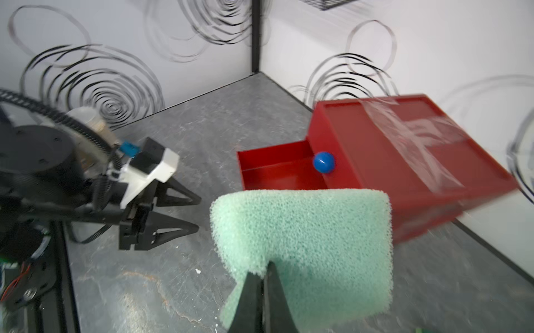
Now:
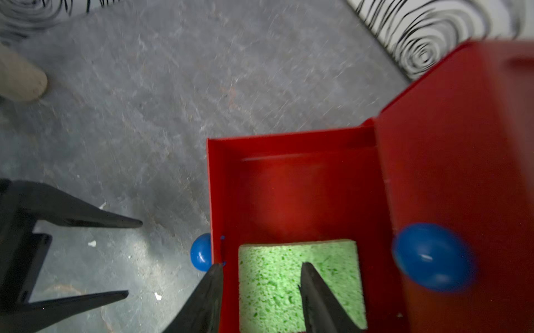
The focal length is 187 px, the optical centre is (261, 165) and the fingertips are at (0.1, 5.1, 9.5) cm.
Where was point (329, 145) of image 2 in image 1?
[293, 155]
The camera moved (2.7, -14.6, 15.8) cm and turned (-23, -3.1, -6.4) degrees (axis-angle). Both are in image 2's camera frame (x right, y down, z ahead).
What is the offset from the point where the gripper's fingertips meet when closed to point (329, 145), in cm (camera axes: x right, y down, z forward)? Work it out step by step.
Match in image 1: (293, 155)
Lens distortion: small
Without the rotation = (293, 155) rotated by (23, 3.1, 6.4) degrees = (313, 78)
Parallax in y = 78 - 145 = -67 px
Pixels from centre = 78 - 165 = -87 px
Depth = (focal length * move down - pixels from centre * move ahead) / parallax = (187 * (-14.6) - (-87) * 15.8) / (-67) = (-2730.2 - (-1374.6)) / (-67) = -1355.6 / (-67) = 20.2 cm
Right of the camera = (x - centre x) * depth / focal length = (329 - 261) * 20.2 / 187 = 7.3 cm
Down from the camera = (y - centre y) * depth / focal length = (145 - 165) * 20.2 / 187 = -2.2 cm
Offset = (right, down, depth) - fingertips = (7.3, -2.2, 20.2) - (0.1, 5.1, 9.5) = (7.2, -7.3, 10.7) cm
Between the fingers? no
